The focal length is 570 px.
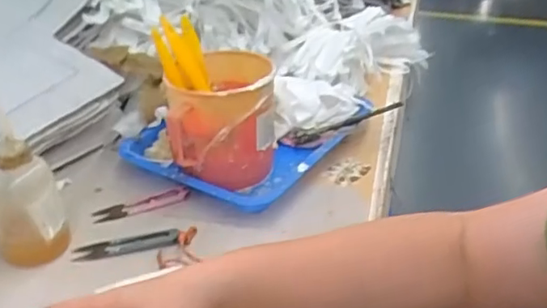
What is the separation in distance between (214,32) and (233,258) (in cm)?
50.3

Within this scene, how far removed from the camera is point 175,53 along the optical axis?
0.609m

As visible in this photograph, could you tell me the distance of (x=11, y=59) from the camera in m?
0.709

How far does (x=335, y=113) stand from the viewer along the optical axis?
2.421 feet

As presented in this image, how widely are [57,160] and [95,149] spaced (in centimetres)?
5.2

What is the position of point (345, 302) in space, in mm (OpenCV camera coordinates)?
(50, 104, 401)

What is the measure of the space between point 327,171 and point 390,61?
1.119 ft

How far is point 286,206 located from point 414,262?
22.5 cm

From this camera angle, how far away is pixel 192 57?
0.627 meters

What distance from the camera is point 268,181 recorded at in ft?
2.103

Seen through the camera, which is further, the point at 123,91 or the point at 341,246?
the point at 123,91

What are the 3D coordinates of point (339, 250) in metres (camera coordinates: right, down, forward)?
(0.046, 0.066, 0.396)

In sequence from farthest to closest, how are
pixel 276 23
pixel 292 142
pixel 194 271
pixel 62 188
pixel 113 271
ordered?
pixel 276 23, pixel 292 142, pixel 62 188, pixel 113 271, pixel 194 271

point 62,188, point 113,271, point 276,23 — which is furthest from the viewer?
point 276,23

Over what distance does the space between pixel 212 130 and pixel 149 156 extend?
0.120 meters

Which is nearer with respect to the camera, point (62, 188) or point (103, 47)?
point (62, 188)

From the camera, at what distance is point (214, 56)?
0.675 m

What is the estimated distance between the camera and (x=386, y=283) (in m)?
0.391

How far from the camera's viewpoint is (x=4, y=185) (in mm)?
505

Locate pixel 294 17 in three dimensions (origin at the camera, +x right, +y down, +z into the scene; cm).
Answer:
(3.1, -19.8, 83.3)

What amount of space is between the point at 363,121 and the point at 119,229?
31.9 centimetres

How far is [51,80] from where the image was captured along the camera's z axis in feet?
2.370

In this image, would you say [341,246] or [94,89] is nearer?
[341,246]
